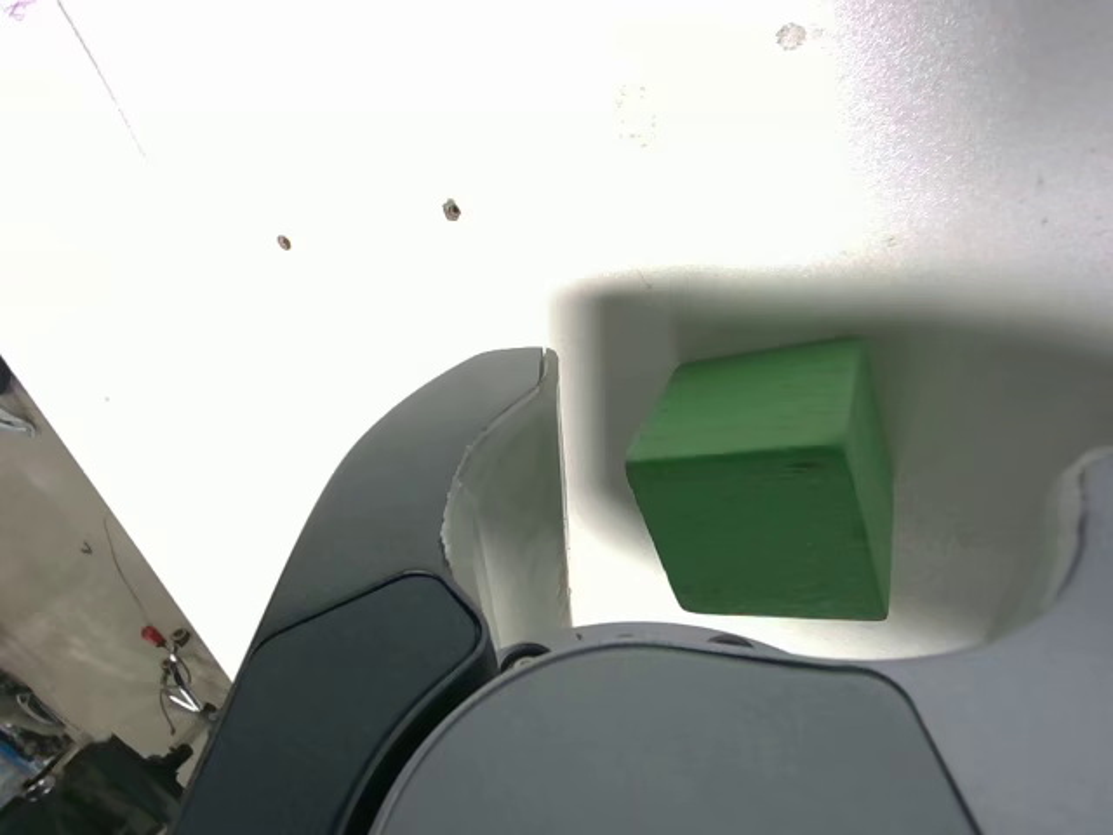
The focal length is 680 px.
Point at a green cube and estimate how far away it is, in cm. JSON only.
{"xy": [766, 479], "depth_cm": 11.7}
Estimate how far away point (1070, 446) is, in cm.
13.1
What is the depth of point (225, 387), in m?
0.239
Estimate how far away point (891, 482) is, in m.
0.144
